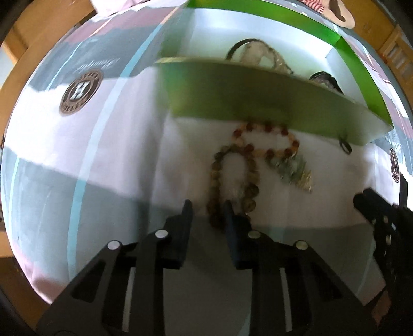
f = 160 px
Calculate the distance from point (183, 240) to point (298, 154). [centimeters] Just about 13.6cm.
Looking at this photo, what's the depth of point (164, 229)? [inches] Roughly 3.1in from the viewpoint.
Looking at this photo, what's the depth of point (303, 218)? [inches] I'd say 5.0in.
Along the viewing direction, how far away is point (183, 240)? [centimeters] The camera is 7.5cm from point (183, 240).
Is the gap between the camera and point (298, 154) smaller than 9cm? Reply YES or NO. NO
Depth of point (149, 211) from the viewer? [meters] Somewhere near 0.123m.
